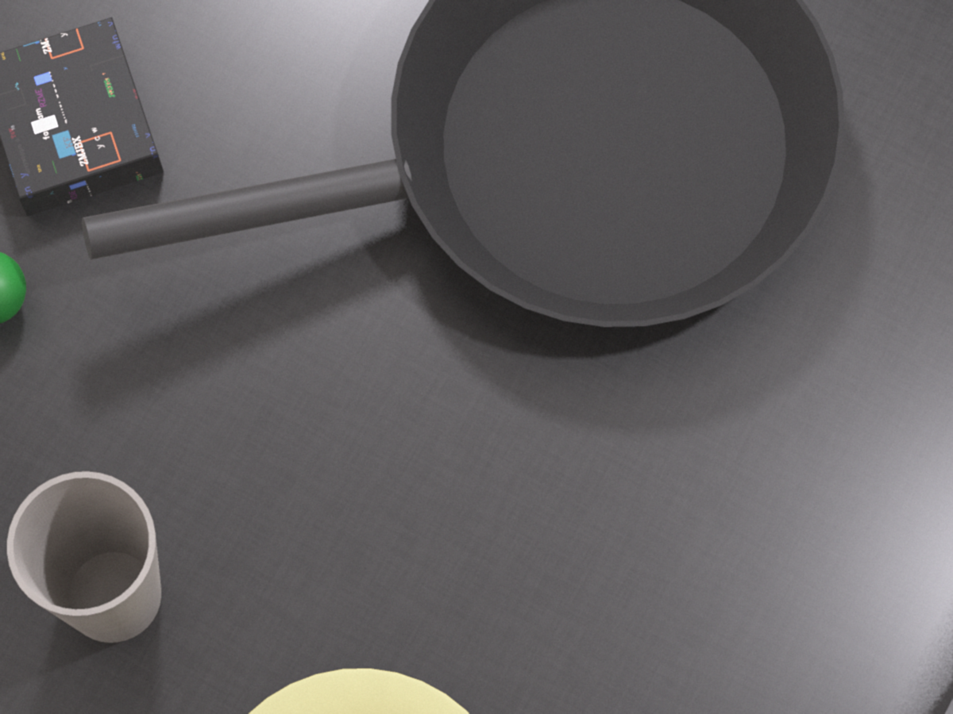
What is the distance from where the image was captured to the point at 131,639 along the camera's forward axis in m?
1.375

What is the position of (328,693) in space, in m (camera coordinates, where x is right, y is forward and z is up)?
(-0.075, 1.349, -0.170)

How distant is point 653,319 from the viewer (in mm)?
1378

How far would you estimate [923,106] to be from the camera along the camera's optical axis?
57.59 inches

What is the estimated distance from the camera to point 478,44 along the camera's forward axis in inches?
57.91

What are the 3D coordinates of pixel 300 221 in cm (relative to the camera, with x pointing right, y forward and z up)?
(-9.5, 144.6, 7.3)

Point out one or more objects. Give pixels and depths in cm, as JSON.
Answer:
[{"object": "box", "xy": [72, 118], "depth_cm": 143.7}]

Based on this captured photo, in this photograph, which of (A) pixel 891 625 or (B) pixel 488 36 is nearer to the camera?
(A) pixel 891 625

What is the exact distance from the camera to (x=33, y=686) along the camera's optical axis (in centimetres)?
136.7

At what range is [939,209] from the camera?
1444mm

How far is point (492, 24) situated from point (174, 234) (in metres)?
0.224

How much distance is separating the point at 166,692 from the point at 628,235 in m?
0.344

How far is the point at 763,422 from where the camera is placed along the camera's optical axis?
140.7 cm

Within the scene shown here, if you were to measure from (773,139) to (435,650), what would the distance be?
33.5cm

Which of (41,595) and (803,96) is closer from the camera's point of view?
(41,595)

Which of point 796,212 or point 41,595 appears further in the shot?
point 796,212

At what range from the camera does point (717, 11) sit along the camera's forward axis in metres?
1.473

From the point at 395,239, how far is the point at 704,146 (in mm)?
175
